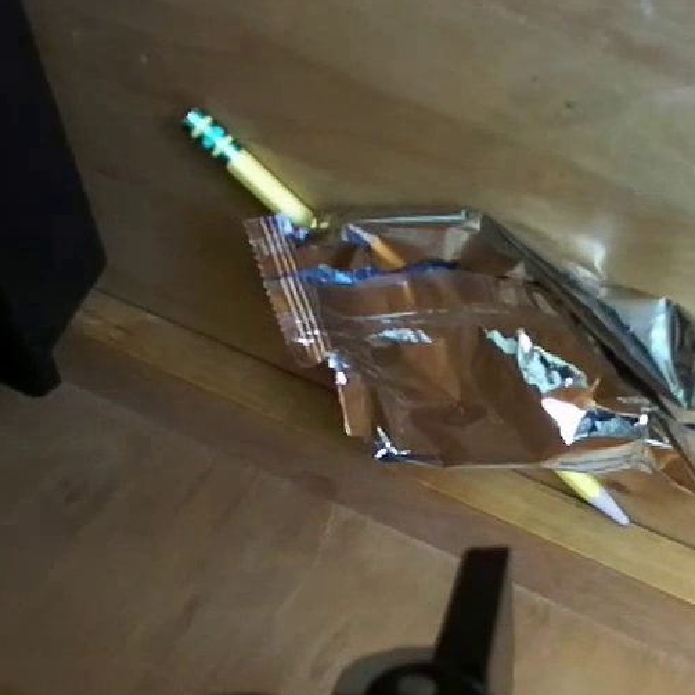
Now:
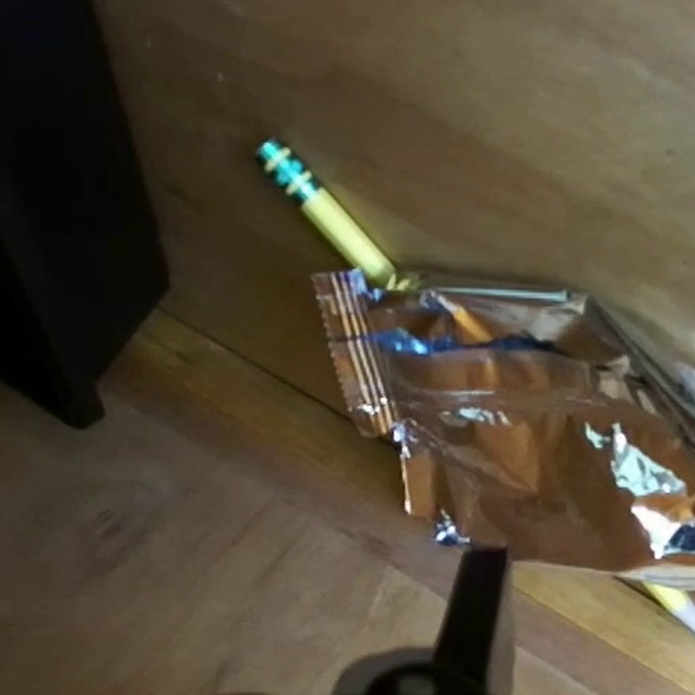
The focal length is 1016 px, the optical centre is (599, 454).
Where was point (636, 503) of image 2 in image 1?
[544, 397]
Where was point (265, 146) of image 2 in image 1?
[189, 115]
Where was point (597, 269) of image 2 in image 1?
[487, 189]
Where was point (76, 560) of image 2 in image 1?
[43, 525]
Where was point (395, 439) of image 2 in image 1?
[329, 367]
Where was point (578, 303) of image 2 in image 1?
[475, 221]
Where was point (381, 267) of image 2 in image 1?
[301, 214]
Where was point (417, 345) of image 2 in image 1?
[341, 277]
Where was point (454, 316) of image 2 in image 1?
[371, 246]
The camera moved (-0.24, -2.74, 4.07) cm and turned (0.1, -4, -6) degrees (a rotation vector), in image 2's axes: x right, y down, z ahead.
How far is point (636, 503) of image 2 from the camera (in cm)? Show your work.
Match in image 1: (544, 397)
Lens distortion: small
Without the rotation = (544, 397) rotated by (-0.1, 4, 6) degrees = (621, 397)
Shift in y = 397 - 503 = -106 px
Pixels from centre = 397 - 454 = -57 px
Depth = (focal length × move down - pixels from centre × move ahead) / shift = (1016 × (-2.74) - (-57) × 4.07) / (-106) = (-2783.84 - (-231.99)) / (-106) = -2551.85 / (-106) = 24.1 cm
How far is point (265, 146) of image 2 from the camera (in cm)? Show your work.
Match in image 1: (189, 115)
Lens distortion: small
Without the rotation = (189, 115) rotated by (-0.1, 4, 6) degrees = (306, 89)
Shift in y = 89 - 146 = -57 px
Pixels from centre = 89 - 454 = -365 px
Depth = (focal length × move down - pixels from centre × move ahead) / shift = (1016 × (-2.74) - (-365) × 4.07) / (-57) = (-2783.84 - (-1485.55)) / (-57) = -1298.29 / (-57) = 22.8 cm
